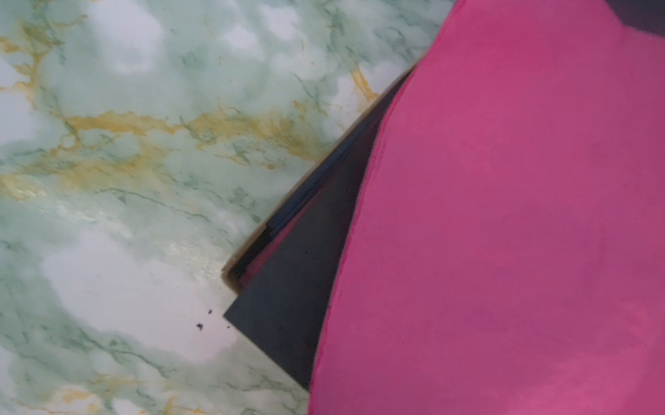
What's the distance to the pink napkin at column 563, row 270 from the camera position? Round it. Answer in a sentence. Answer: In camera coordinates, the pink napkin at column 563, row 270 has a depth of 5 inches.
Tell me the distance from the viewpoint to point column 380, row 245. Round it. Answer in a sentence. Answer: The range from the camera to point column 380, row 245 is 5 inches.
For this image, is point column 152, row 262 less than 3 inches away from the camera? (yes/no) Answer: no
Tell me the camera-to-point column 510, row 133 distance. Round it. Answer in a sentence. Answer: The camera is separated from point column 510, row 133 by 5 inches.
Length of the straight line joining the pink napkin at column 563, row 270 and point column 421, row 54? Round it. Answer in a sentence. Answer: Point column 421, row 54 lies at a distance from the pink napkin at column 563, row 270 of about 4 inches.
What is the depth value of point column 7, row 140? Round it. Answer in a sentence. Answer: The distance from the camera to point column 7, row 140 is 6 inches.
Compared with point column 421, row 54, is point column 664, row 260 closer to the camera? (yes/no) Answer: yes
